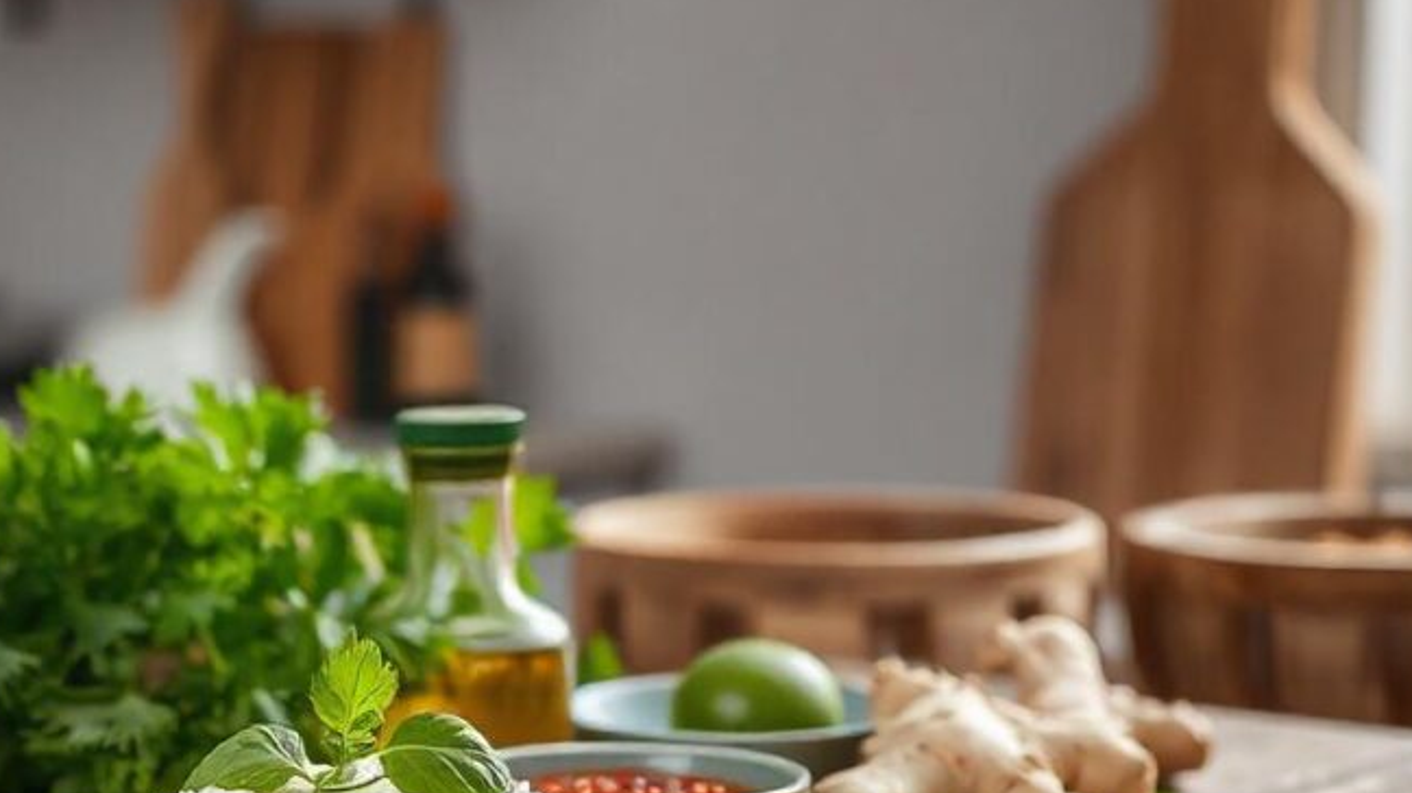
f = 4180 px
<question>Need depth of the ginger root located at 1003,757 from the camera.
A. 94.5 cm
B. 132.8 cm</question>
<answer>B</answer>
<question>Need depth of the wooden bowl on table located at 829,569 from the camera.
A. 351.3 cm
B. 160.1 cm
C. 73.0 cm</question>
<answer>B</answer>
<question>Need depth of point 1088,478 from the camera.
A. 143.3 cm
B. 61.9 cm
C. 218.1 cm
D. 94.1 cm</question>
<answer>C</answer>
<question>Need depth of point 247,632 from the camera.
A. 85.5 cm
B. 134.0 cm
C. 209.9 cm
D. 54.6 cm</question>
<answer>B</answer>
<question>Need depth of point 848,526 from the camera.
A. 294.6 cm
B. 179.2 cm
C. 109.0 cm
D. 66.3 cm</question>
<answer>B</answer>
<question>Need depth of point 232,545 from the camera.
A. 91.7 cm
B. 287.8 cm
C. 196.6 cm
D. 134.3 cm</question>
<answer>D</answer>
